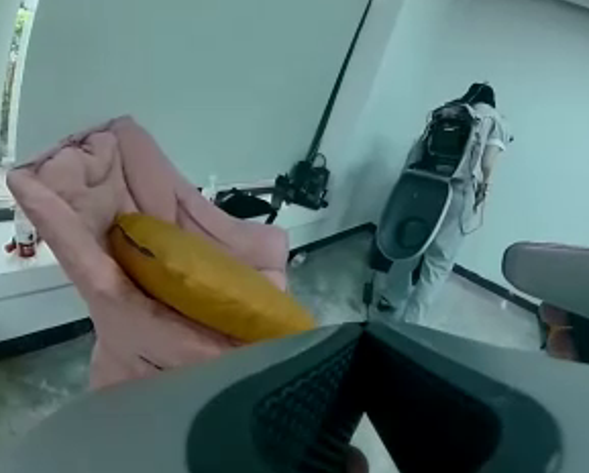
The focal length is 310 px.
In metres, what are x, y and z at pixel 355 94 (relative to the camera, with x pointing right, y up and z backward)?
(0.371, 0.896, -1.788)

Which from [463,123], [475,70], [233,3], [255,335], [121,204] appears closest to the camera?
[255,335]

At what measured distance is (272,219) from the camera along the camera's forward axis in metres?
1.725

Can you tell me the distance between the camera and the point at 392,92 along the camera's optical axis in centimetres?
193.9

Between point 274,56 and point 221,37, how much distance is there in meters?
0.326

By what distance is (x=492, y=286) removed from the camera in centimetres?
228.4

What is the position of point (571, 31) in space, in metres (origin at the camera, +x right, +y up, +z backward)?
(2.068, 1.499, -1.415)

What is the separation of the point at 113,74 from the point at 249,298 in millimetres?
900

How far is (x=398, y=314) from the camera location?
1.721 metres

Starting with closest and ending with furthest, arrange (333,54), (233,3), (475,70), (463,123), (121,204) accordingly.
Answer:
(121,204)
(233,3)
(463,123)
(333,54)
(475,70)

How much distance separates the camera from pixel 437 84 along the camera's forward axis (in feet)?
7.145

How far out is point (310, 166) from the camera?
1.987 m

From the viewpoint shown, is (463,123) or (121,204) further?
(463,123)

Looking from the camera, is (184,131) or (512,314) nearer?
(184,131)

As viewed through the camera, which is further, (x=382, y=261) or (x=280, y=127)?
(x=382, y=261)

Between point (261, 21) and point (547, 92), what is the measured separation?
2.128 m

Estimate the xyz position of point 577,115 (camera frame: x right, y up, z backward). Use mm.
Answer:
(2077, 831, -1570)

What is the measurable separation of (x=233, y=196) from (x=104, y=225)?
0.904 metres

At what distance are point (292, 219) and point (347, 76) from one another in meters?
0.987

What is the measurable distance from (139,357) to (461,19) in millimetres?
2924

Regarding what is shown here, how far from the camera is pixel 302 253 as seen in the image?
7.048ft

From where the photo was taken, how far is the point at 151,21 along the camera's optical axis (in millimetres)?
877

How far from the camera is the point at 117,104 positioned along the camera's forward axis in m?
0.977
